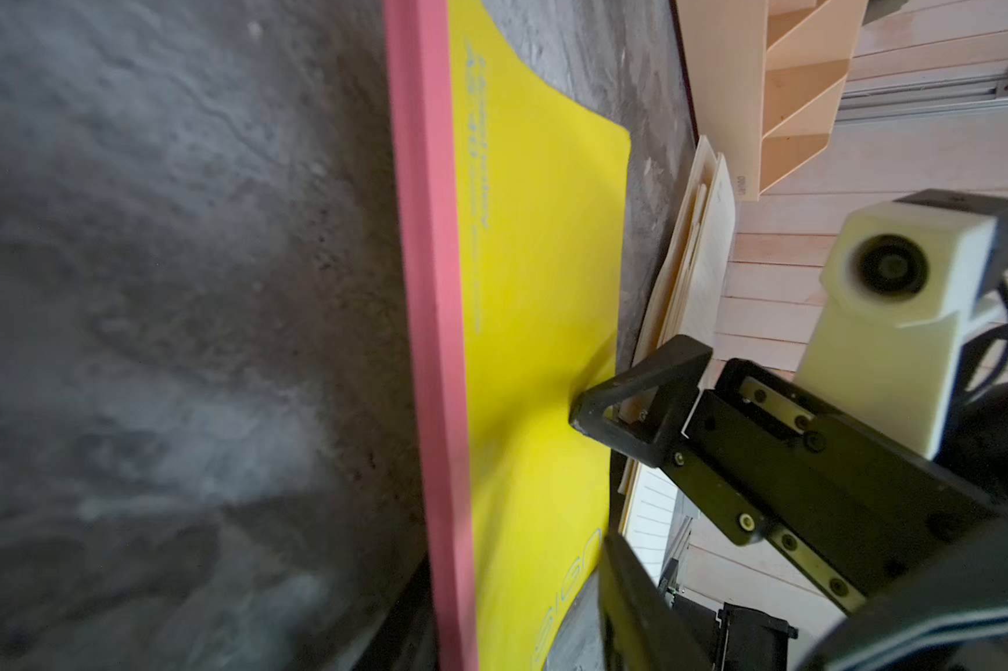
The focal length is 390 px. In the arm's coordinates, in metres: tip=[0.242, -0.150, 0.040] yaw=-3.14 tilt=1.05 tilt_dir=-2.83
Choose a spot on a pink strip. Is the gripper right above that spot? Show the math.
Pink strip: pixel (448, 507)
Spot straight below the gripper: (484, 531)
Offset right in the picture ≈ -0.026 m
Offset up in the picture ≈ 0.026 m
Picture right, in the arm's axes = (cos(yaw), sin(yaw)) = (cos(-3.14), sin(-3.14)) = (-1.000, -0.002)
Picture up, in the arm's axes = (-sin(yaw), cos(yaw)) = (0.002, -1.000)
Move = offset right × picture right + offset up × picture up = -0.026 × (-1.000, -0.002) + 0.026 × (0.002, -1.000) = (0.026, -0.026) m
Target = tip + move = (0.242, -0.150) + (0.026, -0.026) = (0.268, -0.176) m
Length of the move = √(0.026² + (-0.026)²) = 0.037 m
Lined up (within 0.02 m)? 0.037 ≥ 0.02, so no
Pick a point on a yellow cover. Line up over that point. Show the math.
Yellow cover: pixel (541, 159)
Spot straight below the gripper: (484, 531)
Offset right in the picture ≈ 0.029 m
Offset up in the picture ≈ 0.091 m
Picture right, in the arm's axes = (cos(yaw), sin(yaw)) = (cos(-3.14), sin(-3.14)) = (-1.000, -0.002)
Picture up, in the arm's axes = (-sin(yaw), cos(yaw)) = (0.002, -1.000)
Move = offset right × picture right + offset up × picture up = 0.029 × (-1.000, -0.002) + 0.091 × (0.002, -1.000) = (-0.029, -0.091) m
Target = tip + move = (0.242, -0.150) + (-0.029, -0.091) = (0.213, -0.241) m
Length of the move = √((-0.029)² + (-0.091)²) = 0.096 m
Lined up to begin with (within 0.02 m)? 0.096 ≥ 0.02, so no
